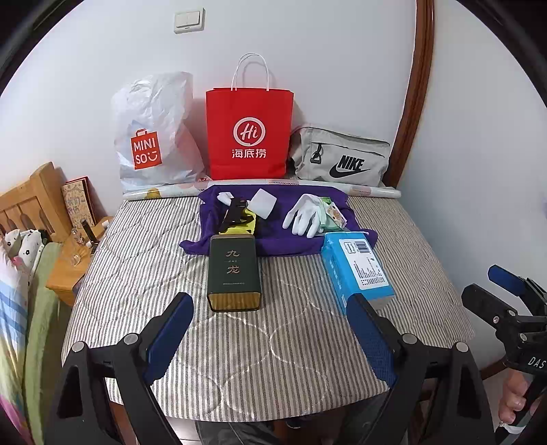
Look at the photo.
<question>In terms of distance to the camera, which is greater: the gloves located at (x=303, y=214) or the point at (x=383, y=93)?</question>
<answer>point at (x=383, y=93)</answer>
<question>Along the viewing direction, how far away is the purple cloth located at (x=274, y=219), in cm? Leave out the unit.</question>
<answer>49.7</answer>
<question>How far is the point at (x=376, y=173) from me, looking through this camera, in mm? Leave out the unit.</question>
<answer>611</answer>
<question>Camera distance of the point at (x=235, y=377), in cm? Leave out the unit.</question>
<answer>25.3</answer>
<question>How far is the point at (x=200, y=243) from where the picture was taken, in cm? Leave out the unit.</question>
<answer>38.4</answer>
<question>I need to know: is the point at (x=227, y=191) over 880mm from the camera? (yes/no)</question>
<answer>no</answer>
